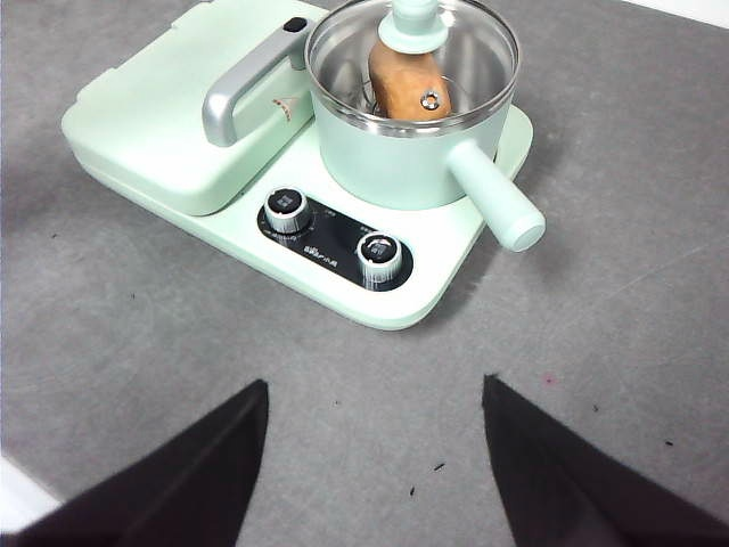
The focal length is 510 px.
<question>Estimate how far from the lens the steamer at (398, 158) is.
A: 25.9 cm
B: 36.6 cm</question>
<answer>B</answer>
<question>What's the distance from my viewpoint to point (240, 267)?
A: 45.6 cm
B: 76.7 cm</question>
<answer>A</answer>
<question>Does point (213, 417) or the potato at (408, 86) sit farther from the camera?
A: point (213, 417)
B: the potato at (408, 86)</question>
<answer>B</answer>
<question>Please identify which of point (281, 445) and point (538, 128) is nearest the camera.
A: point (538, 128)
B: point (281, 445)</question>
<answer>B</answer>
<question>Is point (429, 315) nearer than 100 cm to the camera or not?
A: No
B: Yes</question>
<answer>B</answer>
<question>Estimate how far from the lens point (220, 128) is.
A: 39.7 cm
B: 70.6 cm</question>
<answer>A</answer>
